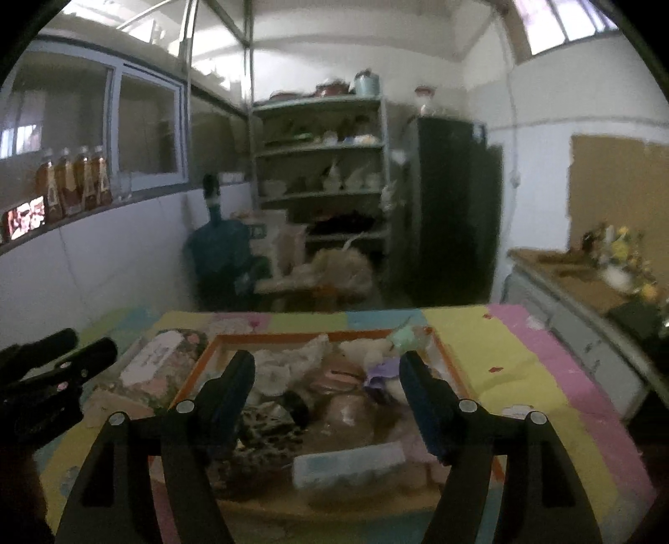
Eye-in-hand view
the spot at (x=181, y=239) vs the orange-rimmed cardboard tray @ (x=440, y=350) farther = The spot at (x=181, y=239)
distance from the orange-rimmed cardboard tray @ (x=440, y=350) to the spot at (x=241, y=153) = 207.0 cm
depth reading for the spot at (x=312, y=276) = 107.5 cm
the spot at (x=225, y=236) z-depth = 94.2 cm
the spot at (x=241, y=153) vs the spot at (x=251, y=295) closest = The spot at (x=251, y=295)
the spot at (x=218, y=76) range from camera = 126.3 cm
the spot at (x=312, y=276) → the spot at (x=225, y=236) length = 39.0 cm
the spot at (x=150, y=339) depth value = 29.0 cm
